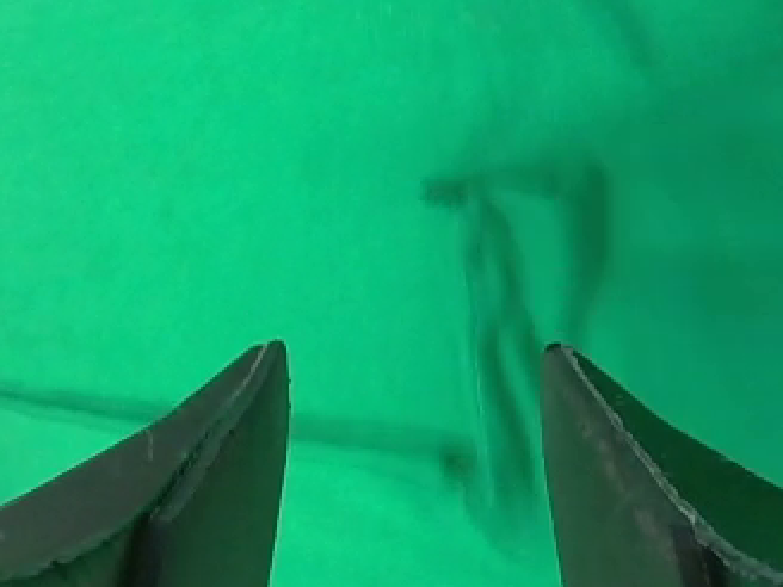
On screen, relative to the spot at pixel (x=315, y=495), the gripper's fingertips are higher.
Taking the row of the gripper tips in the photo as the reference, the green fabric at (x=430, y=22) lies above it.
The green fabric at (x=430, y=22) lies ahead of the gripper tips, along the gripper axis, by 9 centimetres.
